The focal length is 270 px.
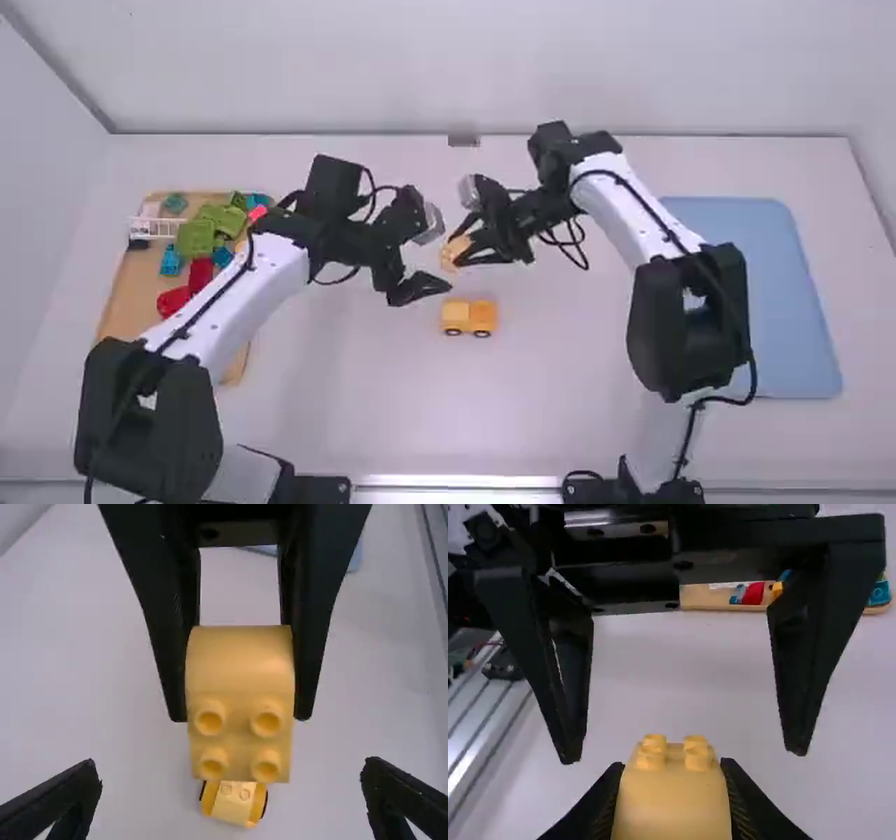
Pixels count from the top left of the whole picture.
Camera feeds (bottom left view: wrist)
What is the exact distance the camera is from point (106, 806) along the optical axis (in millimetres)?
257

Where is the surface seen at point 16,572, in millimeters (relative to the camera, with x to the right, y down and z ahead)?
(-308, -147, 391)

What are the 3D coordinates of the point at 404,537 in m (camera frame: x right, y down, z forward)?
(0.339, -0.268, 0.526)

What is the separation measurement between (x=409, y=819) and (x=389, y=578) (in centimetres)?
49.6

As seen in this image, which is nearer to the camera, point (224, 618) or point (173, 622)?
point (173, 622)

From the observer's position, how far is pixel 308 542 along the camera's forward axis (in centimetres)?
6.4

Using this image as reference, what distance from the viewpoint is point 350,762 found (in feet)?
0.986

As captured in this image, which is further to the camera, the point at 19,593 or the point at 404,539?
the point at 404,539

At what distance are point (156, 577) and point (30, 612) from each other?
38.7cm

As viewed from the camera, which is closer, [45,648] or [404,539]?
[45,648]

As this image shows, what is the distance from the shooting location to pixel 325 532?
62 mm

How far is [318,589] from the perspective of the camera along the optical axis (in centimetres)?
6.7

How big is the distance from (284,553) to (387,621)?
377mm

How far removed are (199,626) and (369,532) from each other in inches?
22.76

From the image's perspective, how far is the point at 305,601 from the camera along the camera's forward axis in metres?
0.068

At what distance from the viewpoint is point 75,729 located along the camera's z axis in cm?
29.0

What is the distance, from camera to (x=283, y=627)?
0.082m

